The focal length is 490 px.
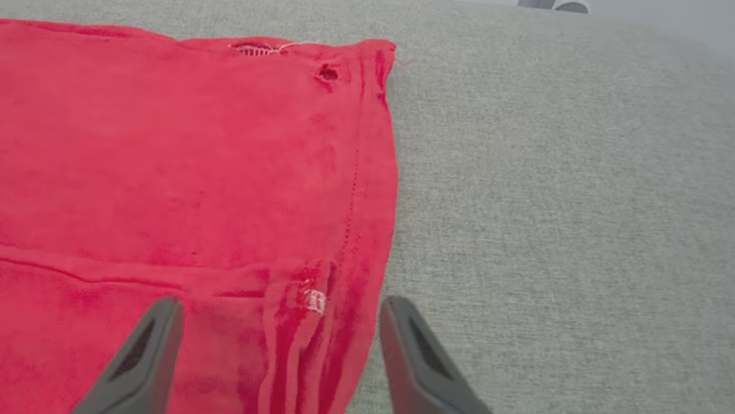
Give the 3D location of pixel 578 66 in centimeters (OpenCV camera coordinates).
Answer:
(12.0, -8.1, 31.6)

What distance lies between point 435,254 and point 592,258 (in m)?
0.066

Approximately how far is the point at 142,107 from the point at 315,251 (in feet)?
0.361

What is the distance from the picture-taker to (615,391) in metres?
0.186

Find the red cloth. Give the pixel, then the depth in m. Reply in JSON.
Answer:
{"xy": [31, 198], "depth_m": 0.174}

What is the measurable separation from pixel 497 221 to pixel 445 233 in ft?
0.081

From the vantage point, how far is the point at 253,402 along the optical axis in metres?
0.149

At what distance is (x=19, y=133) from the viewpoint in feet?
0.629

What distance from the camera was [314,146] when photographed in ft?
0.722

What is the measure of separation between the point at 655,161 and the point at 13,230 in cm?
29.4

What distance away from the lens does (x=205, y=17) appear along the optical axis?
28.4 centimetres

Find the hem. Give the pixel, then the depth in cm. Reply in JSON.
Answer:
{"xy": [280, 303], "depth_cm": 16.7}

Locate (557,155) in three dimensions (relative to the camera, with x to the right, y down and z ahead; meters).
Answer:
(0.089, -0.024, 0.257)

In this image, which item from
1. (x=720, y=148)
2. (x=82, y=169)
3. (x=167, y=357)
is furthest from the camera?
(x=720, y=148)

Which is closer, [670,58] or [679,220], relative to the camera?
[679,220]

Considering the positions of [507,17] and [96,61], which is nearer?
[96,61]

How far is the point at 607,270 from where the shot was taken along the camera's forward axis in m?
0.219

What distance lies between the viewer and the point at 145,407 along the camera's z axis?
7.5 cm

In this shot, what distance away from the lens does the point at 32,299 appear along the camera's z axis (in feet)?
0.486
